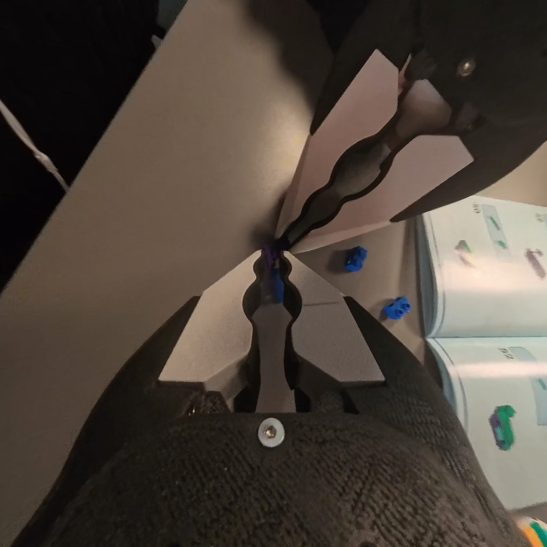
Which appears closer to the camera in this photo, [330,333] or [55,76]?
[330,333]

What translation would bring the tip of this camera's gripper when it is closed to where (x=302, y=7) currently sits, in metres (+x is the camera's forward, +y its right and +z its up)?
(0.042, 0.025, 0.213)

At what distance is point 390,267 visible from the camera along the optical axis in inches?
7.07

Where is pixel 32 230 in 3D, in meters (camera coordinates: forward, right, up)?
(0.146, -0.153, 0.028)

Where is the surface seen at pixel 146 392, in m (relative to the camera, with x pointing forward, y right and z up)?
(0.062, -0.034, -0.032)

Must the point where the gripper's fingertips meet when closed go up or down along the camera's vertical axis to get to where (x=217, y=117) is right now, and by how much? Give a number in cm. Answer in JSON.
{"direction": "up", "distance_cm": 9.7}

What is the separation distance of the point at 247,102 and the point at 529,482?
343 millimetres

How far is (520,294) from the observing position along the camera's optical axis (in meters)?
0.191

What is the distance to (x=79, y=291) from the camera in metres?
0.128

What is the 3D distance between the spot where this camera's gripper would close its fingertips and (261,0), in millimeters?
211

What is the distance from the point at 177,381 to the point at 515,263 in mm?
274

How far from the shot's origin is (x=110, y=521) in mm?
39

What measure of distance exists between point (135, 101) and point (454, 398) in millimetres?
289

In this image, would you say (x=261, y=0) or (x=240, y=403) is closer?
(x=240, y=403)

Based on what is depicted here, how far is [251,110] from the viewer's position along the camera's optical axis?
170mm

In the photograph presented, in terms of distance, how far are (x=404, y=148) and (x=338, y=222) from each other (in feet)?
0.145

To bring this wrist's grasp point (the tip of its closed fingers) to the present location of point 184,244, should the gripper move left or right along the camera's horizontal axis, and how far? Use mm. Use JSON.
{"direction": "left", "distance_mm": 56}

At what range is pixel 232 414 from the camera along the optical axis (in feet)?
0.175

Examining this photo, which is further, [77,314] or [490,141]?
[77,314]

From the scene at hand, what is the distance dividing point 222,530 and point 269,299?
4.63 inches

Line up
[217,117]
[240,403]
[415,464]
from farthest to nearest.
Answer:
[217,117]
[240,403]
[415,464]

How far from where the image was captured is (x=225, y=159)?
0.524ft

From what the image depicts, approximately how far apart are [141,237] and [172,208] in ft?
0.086

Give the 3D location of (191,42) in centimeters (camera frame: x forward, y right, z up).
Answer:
(16.6, -6.0, 16.8)

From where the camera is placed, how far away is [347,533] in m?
0.038

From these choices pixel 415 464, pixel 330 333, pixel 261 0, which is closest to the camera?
pixel 415 464

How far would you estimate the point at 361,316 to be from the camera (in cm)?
8.6
